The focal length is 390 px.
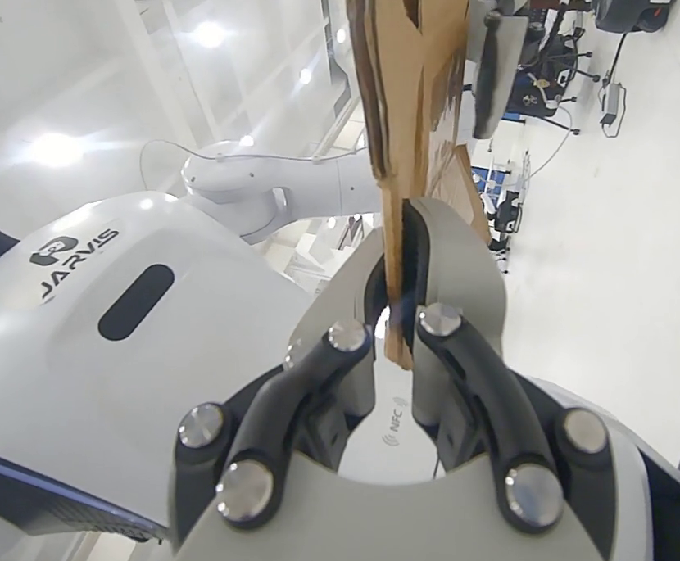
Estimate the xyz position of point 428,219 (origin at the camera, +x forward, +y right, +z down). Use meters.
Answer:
(0.101, 0.024, -0.016)

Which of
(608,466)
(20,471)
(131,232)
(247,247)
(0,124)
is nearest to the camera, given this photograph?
(608,466)

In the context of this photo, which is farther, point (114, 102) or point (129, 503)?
point (114, 102)

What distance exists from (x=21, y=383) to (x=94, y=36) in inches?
176.15

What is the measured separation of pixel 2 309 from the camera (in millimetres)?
298

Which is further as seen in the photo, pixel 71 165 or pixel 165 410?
pixel 71 165

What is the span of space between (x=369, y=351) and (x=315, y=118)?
6.930 metres

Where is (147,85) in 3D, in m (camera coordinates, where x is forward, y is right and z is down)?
(4.117, -2.023, -2.066)

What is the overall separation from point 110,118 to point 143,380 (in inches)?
179.63

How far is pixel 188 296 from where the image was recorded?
343 millimetres

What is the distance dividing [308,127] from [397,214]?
676.8 centimetres

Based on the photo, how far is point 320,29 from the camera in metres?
5.786

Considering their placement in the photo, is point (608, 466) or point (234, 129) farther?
point (234, 129)

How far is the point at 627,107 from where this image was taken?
6.710 feet

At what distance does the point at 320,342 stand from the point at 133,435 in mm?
263

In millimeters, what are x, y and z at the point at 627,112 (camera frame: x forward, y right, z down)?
(2039, 1715, -983)

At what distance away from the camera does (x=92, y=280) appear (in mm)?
313

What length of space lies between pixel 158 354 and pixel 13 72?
4.188m

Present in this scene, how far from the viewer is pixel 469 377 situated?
0.075 m

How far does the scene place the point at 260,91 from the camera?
5.390 m

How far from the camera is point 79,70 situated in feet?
11.635

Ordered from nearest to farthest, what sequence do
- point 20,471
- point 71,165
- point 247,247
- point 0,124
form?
1. point 20,471
2. point 247,247
3. point 0,124
4. point 71,165

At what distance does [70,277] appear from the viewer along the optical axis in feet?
1.012
